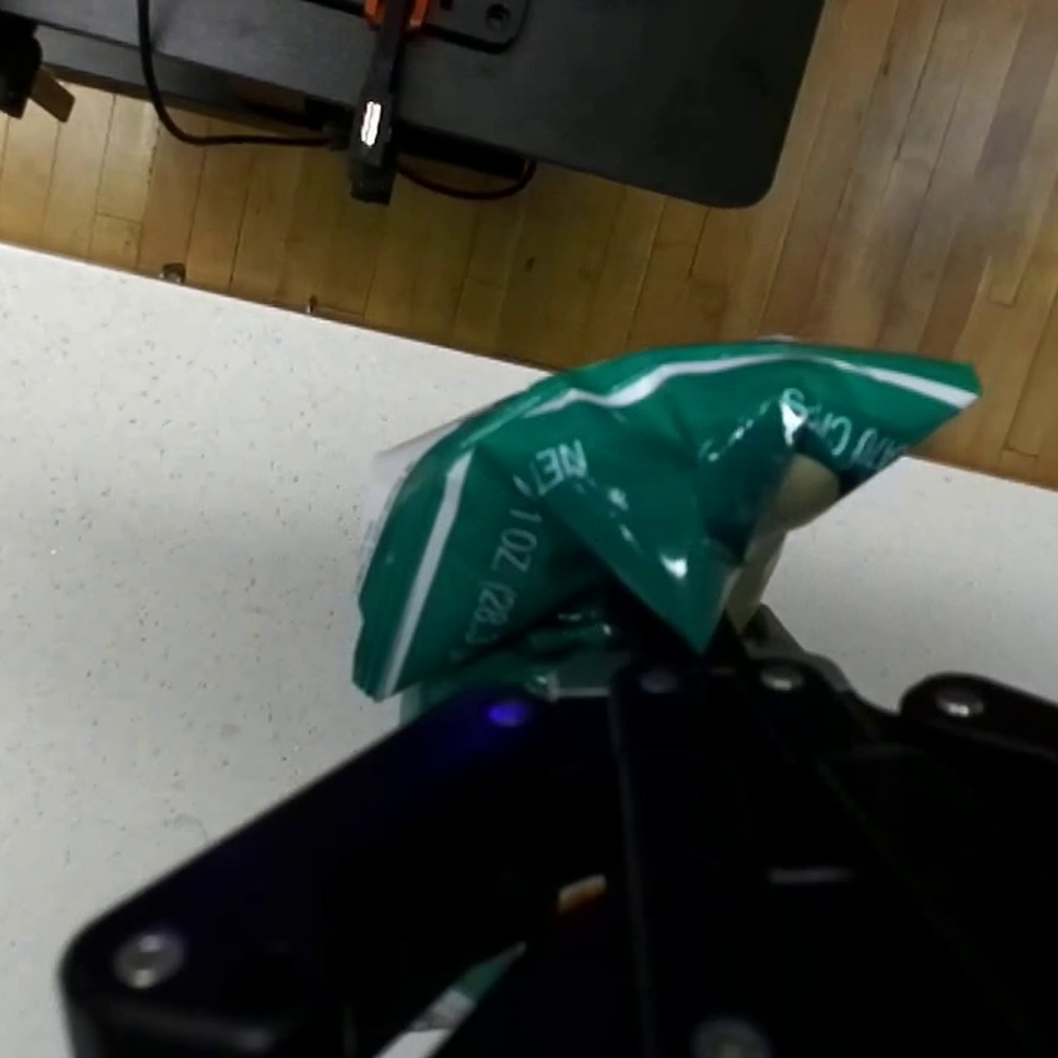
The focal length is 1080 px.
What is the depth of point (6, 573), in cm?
54.7
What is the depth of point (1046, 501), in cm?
60.5
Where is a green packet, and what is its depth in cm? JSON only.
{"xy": [601, 482], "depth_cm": 13.6}
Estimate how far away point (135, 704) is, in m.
0.571
